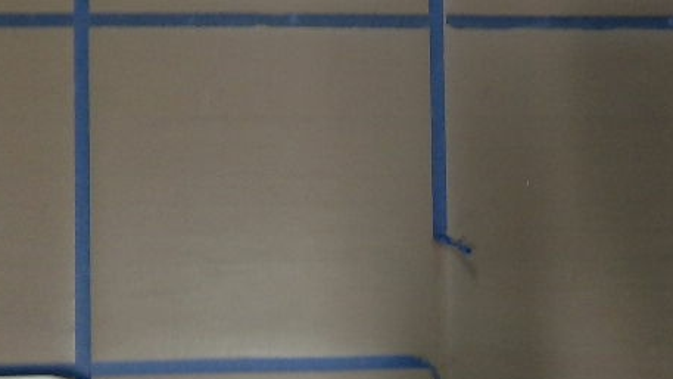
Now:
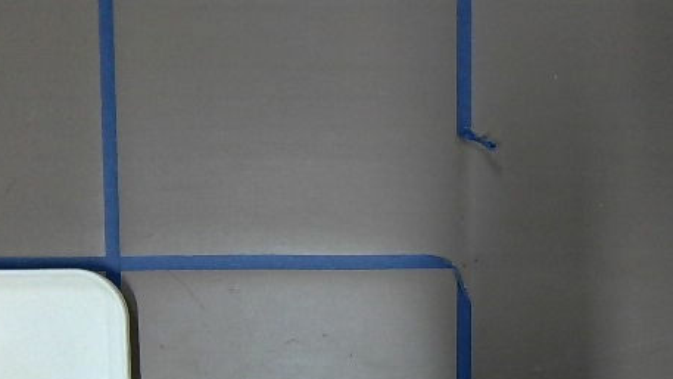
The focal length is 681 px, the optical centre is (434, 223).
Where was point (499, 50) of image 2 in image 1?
[474, 156]
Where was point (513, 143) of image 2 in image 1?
[488, 245]
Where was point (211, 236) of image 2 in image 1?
[187, 340]
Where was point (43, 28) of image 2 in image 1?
[22, 134]
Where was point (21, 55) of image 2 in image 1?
out of view
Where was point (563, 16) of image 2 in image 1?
[533, 125]
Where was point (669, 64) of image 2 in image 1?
[634, 169]
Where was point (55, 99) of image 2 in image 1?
[31, 203]
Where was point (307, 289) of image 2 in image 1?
out of view
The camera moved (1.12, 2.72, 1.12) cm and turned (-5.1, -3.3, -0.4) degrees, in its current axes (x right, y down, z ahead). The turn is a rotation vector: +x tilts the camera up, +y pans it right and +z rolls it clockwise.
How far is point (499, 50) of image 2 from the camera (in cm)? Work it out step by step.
Same point in image 1: (474, 156)
Lens distortion: small
Corrected for the turn = (474, 156) rotated by (5.1, 3.3, 0.4) degrees = (515, 94)
Shift in y = 94 − 50 = 44 px
Pixels from centre = 94 − 223 = -129 px
Depth = (focal length × move down − pixels from centre × move ahead) ÷ shift = (681 × 2.72 − (-129) × 1.12) ÷ 44 = (1852.32 − (-144.48)) ÷ 44 = 1996.8 ÷ 44 = 45.4 cm
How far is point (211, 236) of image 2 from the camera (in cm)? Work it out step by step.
Same point in image 1: (187, 340)
Lens distortion: small
Corrected for the turn = (187, 340) rotated by (5.1, 3.3, 0.4) degrees = (232, 275)
Shift in y = 275 − 236 = 39 px
Pixels from centre = 275 − 223 = 52 px
Depth = (focal length × move down − pixels from centre × move ahead) ÷ shift = (681 × 2.72 − 52 × 1.12) ÷ 39 = (1852.32 − 58.24) ÷ 39 = 1794.08 ÷ 39 = 46.0 cm
